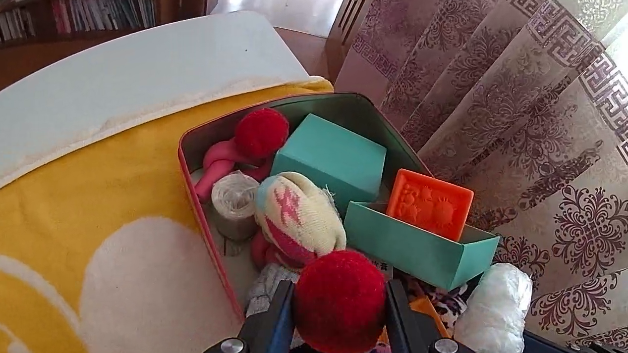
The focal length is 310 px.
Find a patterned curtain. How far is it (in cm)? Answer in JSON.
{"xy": [535, 84], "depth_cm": 24.3}
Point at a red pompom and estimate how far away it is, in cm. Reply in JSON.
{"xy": [339, 301], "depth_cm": 10.4}
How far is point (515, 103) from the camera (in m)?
0.268
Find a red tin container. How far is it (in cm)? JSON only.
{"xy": [200, 212], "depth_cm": 17.8}
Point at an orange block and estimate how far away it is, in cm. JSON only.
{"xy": [430, 202], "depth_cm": 19.4}
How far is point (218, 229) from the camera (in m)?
0.220
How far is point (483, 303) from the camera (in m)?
0.140
